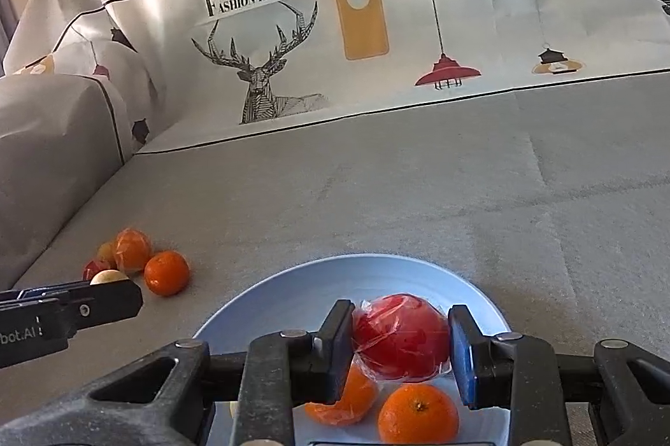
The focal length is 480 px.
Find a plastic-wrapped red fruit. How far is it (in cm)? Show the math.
Location: (401, 336)
Edges: (401, 294), (401, 381)
Size in pixels = 381 − 294 = 87 px
Physical size ≈ 2.5 cm
Depth = focal length × physical size ÷ size in pixels = 480 × 2.5 ÷ 87 = 13.8 cm
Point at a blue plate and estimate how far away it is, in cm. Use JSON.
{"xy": [295, 299], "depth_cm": 30.6}
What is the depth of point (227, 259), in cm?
38.1
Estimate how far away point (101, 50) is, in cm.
55.8
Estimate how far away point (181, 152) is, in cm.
57.4
